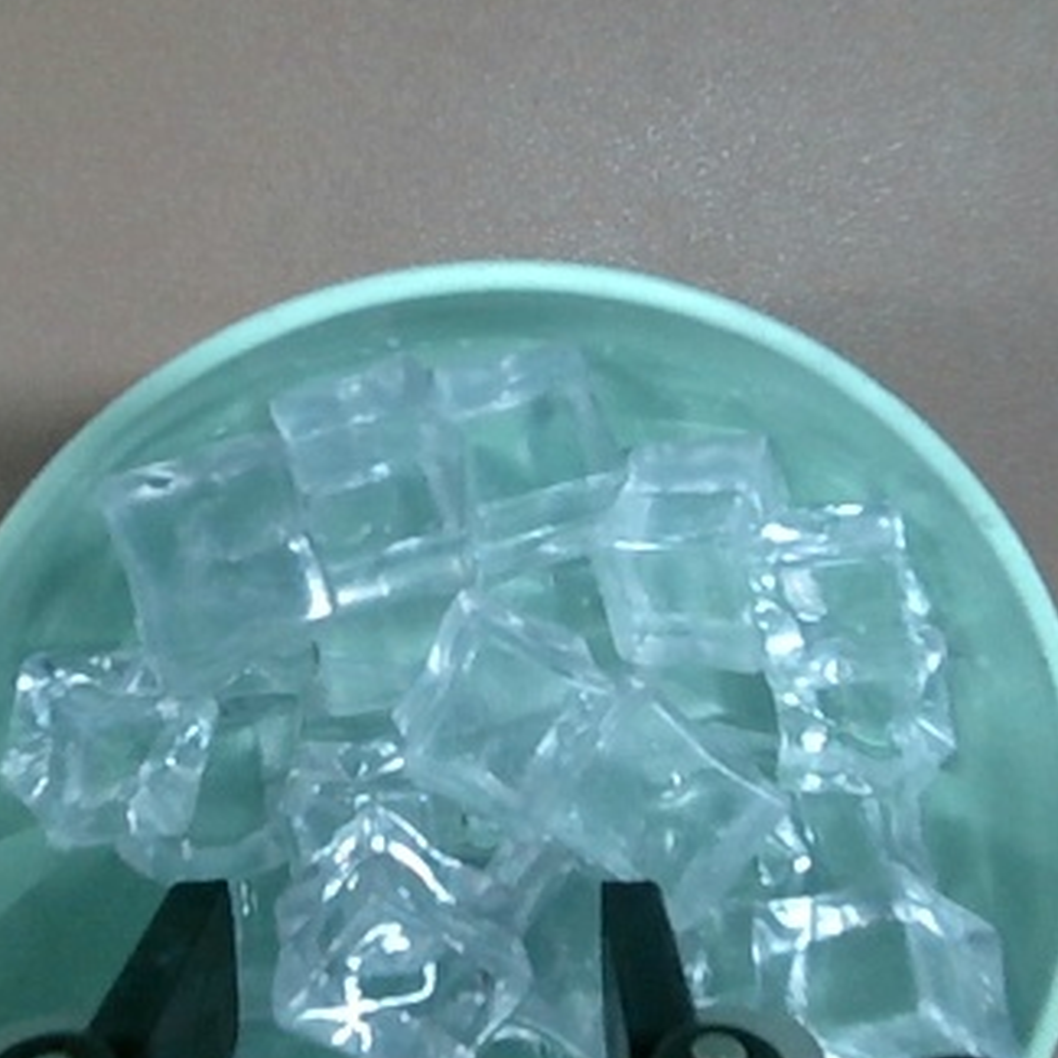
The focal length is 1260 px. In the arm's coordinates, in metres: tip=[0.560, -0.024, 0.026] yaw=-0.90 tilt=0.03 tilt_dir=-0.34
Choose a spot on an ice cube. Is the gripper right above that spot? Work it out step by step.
Ice cube: pixel (209, 532)
Spot straight below the gripper: (413, 931)
Gap right in the image ≈ -0.023 m
Gap up in the image ≈ 0.056 m
Image right, in the arm's axes = (cos(yaw), sin(yaw)) = (cos(-0.90), sin(-0.90)) = (0.622, -0.783)
Image up, in the arm's axes = (-sin(yaw), cos(yaw)) = (0.783, 0.622)
Move = gap right × image right + gap up × image up = -0.023 × (0.622, -0.783) + 0.056 × (0.783, 0.622) = (0.030, 0.053) m
Target = tip + move = (0.560, -0.024) + (0.030, 0.053) = (0.590, 0.029) m
Length of the move = √(0.030² + 0.053²) = 0.061 m
Lined up (within 0.02 m)? 0.061 ≥ 0.02, so no
